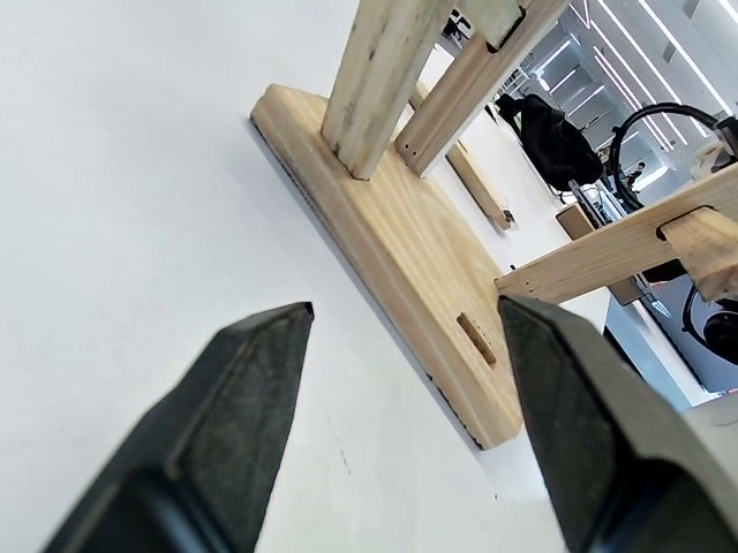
From where this photo was taken, how far away is the point at column 354, row 362 (centimetres)? 16.4 centimetres or so.
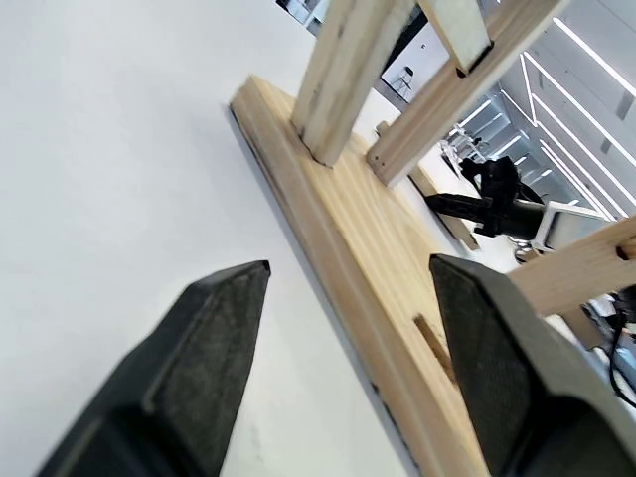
From where this photo was taken, how far away is the point at column 423, row 422 (centimetres)? 13.4 centimetres or so.
